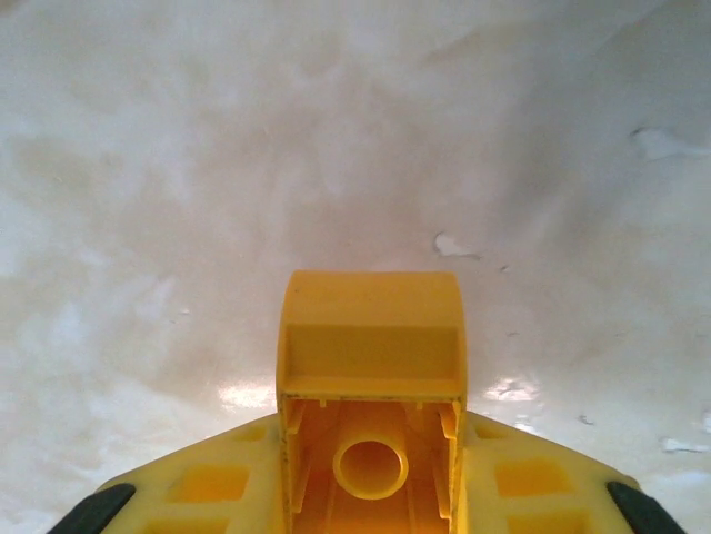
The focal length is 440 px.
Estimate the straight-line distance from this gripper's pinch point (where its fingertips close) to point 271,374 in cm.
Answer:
3.7

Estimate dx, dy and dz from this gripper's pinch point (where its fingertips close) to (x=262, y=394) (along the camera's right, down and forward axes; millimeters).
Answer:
(-27, -1, 29)

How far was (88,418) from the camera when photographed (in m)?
0.131

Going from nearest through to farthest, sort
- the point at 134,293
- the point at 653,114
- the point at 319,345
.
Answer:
the point at 319,345
the point at 653,114
the point at 134,293

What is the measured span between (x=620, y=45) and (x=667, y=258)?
0.050 metres

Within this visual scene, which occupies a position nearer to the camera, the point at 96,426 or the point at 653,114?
the point at 653,114

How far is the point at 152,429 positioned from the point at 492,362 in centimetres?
10.0

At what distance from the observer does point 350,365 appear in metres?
0.075

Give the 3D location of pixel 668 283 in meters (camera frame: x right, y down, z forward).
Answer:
(0.076, 0.003, 0.105)

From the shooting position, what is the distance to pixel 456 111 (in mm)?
102

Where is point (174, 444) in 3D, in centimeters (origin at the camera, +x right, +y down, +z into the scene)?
(-5.4, 5.1, 12.9)

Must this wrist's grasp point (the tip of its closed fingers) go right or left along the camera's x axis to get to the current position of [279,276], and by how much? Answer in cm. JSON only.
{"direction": "left", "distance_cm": 2.1}

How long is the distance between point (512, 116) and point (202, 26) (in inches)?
3.01

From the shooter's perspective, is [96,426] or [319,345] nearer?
[319,345]

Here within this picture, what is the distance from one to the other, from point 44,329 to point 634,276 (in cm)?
16.0

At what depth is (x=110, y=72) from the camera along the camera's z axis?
0.108 meters

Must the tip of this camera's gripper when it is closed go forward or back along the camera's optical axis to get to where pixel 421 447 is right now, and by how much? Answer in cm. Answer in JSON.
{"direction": "back", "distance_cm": 1.9}

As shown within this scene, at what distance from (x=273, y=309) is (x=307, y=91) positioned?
5.6 centimetres

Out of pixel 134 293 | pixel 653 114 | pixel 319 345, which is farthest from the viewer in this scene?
pixel 134 293

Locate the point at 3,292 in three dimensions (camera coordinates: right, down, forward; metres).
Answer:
(-0.101, 0.006, 0.124)

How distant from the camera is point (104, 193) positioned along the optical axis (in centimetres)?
11.5

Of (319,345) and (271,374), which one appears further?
(271,374)

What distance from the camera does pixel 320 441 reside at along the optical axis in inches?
3.03

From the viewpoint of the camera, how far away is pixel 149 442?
130mm

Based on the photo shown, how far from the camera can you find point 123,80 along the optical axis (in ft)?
0.355

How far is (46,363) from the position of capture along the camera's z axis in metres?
0.128

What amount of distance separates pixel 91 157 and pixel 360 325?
88 millimetres
